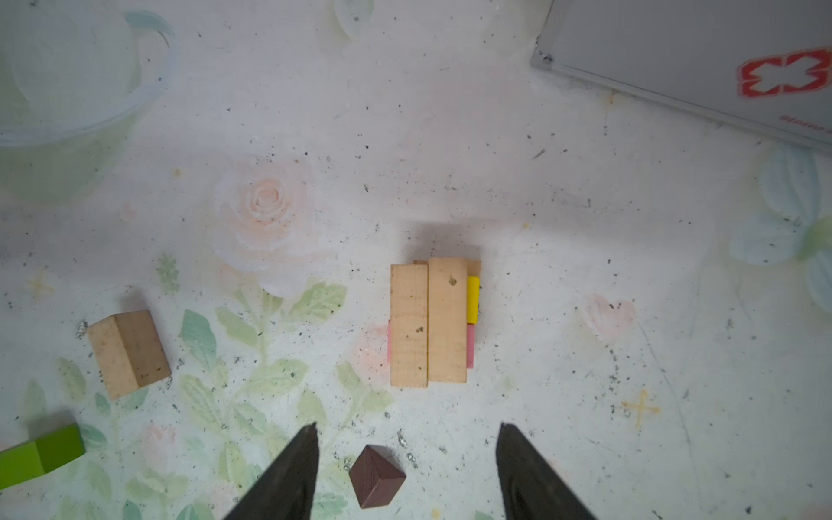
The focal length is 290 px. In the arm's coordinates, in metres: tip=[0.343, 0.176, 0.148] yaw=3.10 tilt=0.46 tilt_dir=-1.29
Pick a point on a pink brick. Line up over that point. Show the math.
Pink brick: pixel (470, 347)
Spot straight below the gripper: (427, 354)
Error right in the image: about 0.029 m
Error up in the image: about 0.000 m
Image right, in the arm's axes = (cos(yaw), sin(yaw)) = (cos(3.10), sin(3.10)) = (-0.999, 0.042)
Image up, in the arm's axes = (-sin(yaw), cos(yaw)) = (-0.042, -0.999)
Move = error right * image right + error up * image up = 0.029 * (-0.999, 0.042) + 0.000 * (-0.042, -0.999) = (-0.029, 0.001) m
Target = tip + move = (0.343, 0.176) + (-0.029, 0.001) = (0.314, 0.177) m
Distance to move = sqrt((-0.029)^2 + 0.001^2) = 0.029 m
Already lined up (within 0.02 m)? 0.029 >= 0.02, so no
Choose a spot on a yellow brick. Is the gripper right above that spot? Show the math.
Yellow brick: pixel (472, 299)
Spot straight below the gripper: (427, 354)
Error right in the image: about 0.030 m
Error up in the image: about 0.031 m
Image right, in the arm's axes = (cos(yaw), sin(yaw)) = (cos(3.10), sin(3.10)) = (-0.999, 0.042)
Image up, in the arm's axes = (-sin(yaw), cos(yaw)) = (-0.042, -0.999)
Move = error right * image right + error up * image up = 0.030 * (-0.999, 0.042) + 0.031 * (-0.042, -0.999) = (-0.031, -0.030) m
Target = tip + move = (0.343, 0.176) + (-0.031, -0.030) = (0.312, 0.146) m
Distance to move = sqrt((-0.031)^2 + (-0.030)^2) = 0.043 m
Lined up (within 0.02 m)? 0.043 >= 0.02, so no
